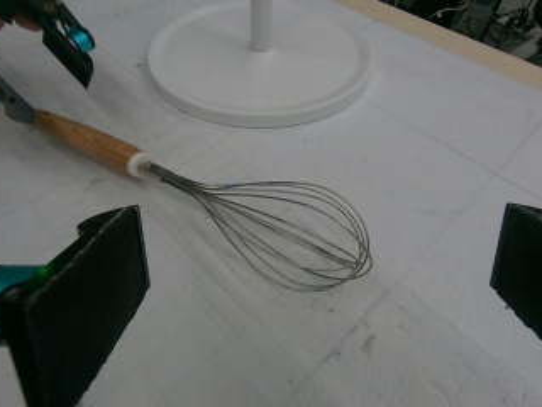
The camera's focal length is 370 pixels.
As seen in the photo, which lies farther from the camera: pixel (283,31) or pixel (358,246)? pixel (283,31)
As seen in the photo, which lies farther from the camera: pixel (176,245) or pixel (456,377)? pixel (176,245)
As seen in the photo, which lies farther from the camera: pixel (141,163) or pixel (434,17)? pixel (434,17)
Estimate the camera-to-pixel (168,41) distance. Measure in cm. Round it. 35 centimetres
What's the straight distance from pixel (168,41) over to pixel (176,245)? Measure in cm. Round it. 23 centimetres
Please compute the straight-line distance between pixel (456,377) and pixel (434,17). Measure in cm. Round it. 157 centimetres
